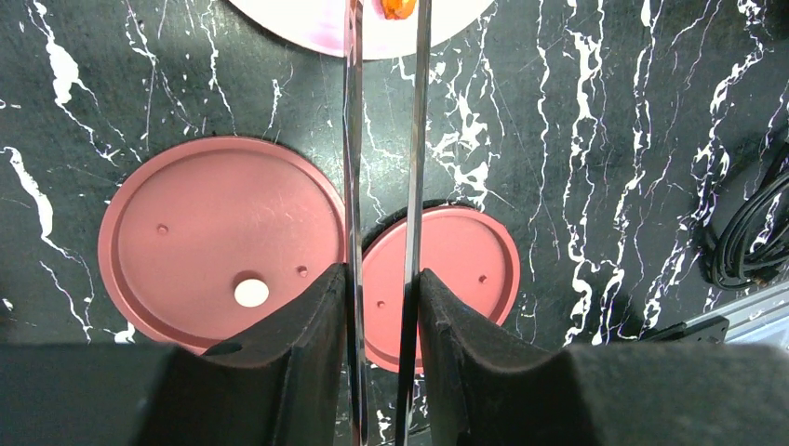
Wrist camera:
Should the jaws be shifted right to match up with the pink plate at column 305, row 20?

No

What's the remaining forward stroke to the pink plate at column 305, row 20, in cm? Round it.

13 cm

